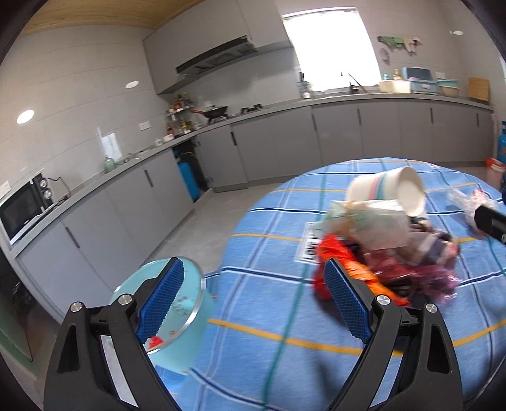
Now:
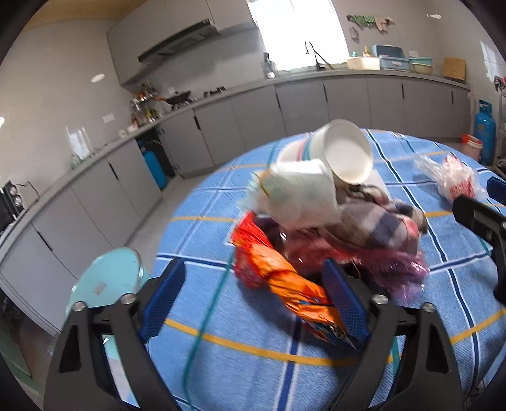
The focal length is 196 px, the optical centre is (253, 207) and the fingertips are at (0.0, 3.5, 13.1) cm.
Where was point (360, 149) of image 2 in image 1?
[417, 189]
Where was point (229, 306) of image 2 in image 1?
[308, 314]
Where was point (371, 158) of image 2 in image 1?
[424, 196]
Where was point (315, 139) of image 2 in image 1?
[388, 181]
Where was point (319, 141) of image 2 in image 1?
[392, 183]
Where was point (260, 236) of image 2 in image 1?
[350, 254]
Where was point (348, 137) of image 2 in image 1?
[410, 179]
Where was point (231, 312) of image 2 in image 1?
[311, 319]
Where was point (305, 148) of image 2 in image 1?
[378, 187]
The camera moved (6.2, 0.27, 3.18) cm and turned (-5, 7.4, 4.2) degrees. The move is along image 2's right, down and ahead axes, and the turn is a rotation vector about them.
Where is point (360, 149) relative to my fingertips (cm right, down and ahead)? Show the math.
Same point in image 1: (417, 189)
Lens distortion: too large to triangulate
Depth ≈ 13.8 cm
Right of the camera ≈ 8.8 cm
Down from the camera ≈ -4.8 cm
Offset = (right, down, depth) - fingertips = (8.8, -4.8, 13.8) - (0.0, 3.5, 13.1) = (8.8, -8.3, 0.7) cm
If I closed now, would that point be between the fingertips? no
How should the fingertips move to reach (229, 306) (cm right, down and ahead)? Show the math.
Same point in image 1: (308, 314)
Lens distortion: too large to triangulate
Depth ≈ 15.7 cm
Right of the camera ≈ -2.1 cm
Down from the camera ≈ 8.7 cm
Offset = (right, down, depth) - fingertips = (-2.1, 8.7, 15.7) - (0.0, 3.5, 13.1) = (-2.1, 5.2, 2.6) cm
If I closed now, would that point be between the fingertips? no
